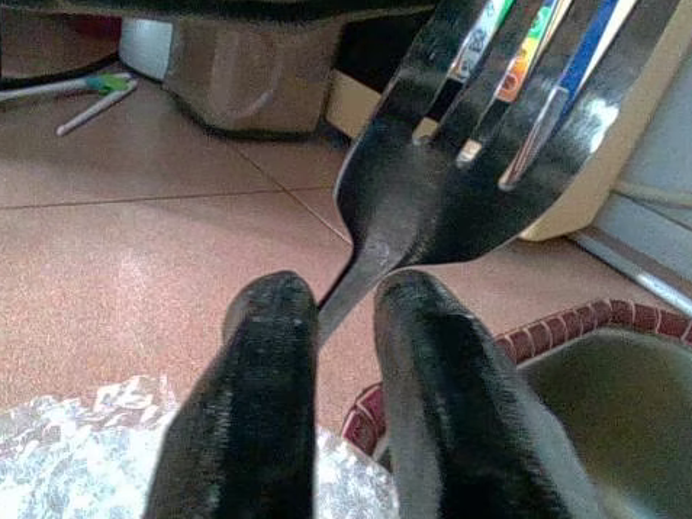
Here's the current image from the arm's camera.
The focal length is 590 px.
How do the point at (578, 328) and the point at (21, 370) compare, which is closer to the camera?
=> Pretty sure it's the point at (21, 370).
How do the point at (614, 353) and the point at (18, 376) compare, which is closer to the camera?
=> Pretty sure it's the point at (18, 376).
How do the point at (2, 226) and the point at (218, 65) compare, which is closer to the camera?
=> Pretty sure it's the point at (2, 226).
